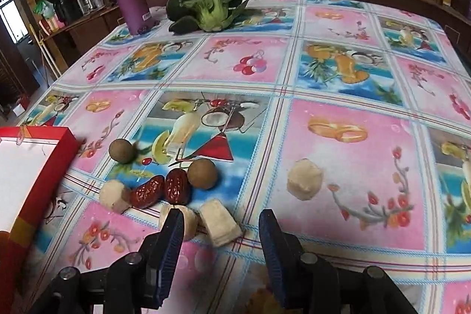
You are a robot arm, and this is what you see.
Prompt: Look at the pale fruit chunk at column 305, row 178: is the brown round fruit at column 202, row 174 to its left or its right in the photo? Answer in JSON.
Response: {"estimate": "left"}

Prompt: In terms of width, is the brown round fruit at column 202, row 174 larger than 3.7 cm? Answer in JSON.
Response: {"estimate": false}

